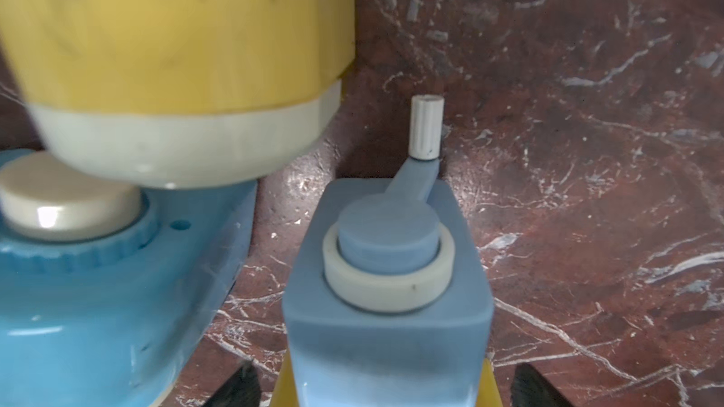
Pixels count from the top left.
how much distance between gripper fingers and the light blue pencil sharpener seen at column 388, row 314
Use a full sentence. The gap between the jaw tips and the light blue pencil sharpener seen at column 388, row 314 is about 36 mm.
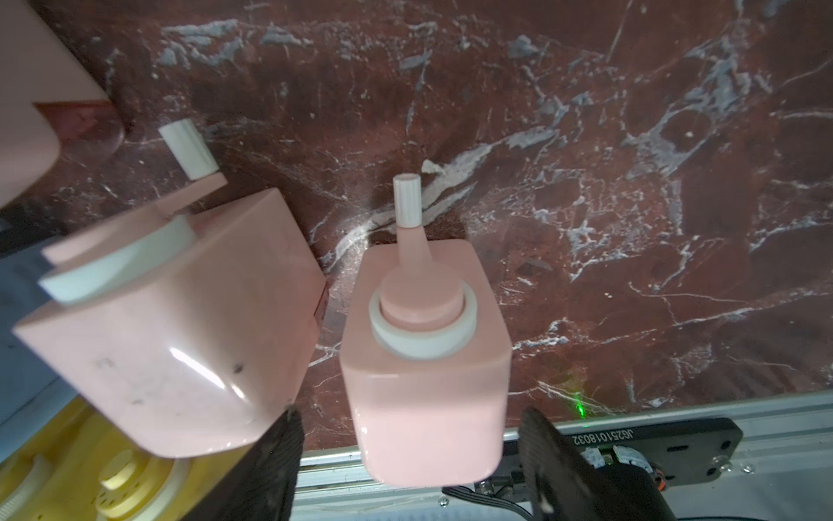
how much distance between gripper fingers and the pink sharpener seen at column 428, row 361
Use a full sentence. The gap between the jaw tips and the pink sharpener seen at column 428, row 361 is about 25 mm.
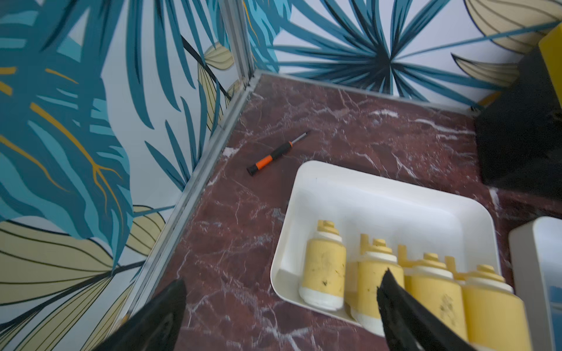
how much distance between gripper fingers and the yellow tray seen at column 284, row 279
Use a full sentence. The gap between the jaw tips and the yellow tray seen at column 284, row 279 is about 206 mm.
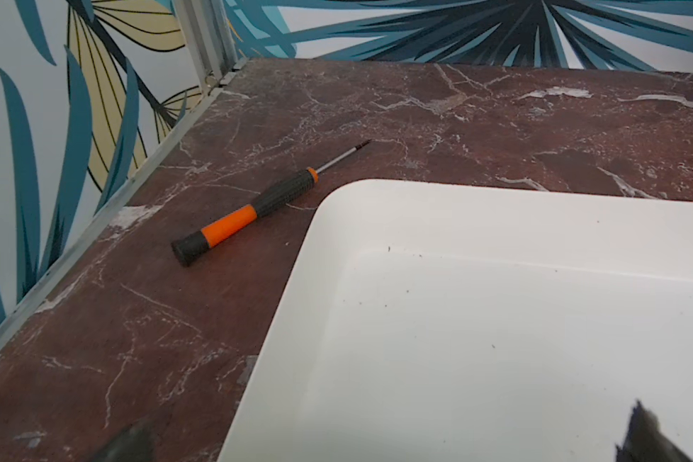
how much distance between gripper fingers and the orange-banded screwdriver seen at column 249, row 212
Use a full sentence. The gap between the jaw tips and the orange-banded screwdriver seen at column 249, row 212 is about 210 mm.
